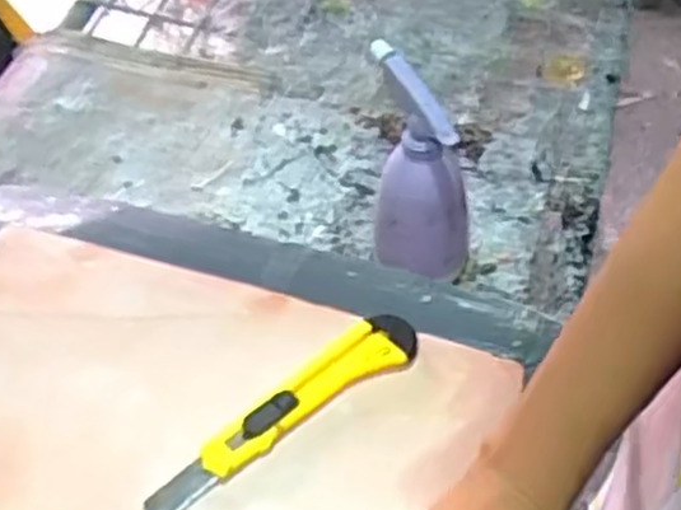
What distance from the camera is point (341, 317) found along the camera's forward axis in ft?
1.889

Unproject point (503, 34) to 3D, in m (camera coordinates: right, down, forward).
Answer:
(0.179, -0.240, 0.987)

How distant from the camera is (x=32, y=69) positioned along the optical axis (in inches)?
37.33

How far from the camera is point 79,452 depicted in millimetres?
524

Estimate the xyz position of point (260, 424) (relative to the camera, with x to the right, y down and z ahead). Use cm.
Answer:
(-4.4, 9.5, 51.7)

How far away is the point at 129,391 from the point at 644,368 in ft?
0.988

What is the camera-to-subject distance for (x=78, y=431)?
533 millimetres

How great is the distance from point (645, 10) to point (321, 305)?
1.891 meters

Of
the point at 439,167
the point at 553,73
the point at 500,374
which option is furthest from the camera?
the point at 553,73

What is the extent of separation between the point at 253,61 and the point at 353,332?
1.595 feet

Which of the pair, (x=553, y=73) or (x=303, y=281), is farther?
(x=553, y=73)

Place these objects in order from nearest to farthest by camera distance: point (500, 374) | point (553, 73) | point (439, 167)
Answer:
point (500, 374) < point (439, 167) < point (553, 73)

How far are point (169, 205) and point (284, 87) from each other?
18.3 cm

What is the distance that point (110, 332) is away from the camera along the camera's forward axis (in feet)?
1.889

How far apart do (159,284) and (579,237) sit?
0.408 metres

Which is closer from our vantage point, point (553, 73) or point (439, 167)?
point (439, 167)

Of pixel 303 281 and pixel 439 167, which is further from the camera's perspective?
pixel 439 167

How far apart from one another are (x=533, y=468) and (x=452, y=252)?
35.1cm

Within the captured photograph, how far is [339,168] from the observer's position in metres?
0.876

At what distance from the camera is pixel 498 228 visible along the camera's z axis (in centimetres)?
83.4

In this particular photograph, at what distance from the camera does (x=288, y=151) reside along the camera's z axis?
88.3 centimetres

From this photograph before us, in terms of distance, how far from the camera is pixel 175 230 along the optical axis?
0.621 m

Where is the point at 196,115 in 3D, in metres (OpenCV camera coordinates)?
(-0.139, -0.137, 0.916)
